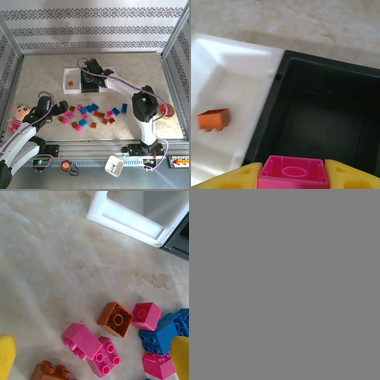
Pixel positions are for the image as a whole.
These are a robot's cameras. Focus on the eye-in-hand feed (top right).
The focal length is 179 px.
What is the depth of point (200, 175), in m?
0.200
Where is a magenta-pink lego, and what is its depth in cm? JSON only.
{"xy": [293, 186], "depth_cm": 7.3}
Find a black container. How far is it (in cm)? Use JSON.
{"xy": [340, 70], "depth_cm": 18.1}
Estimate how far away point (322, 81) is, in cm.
21.5
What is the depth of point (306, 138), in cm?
23.4
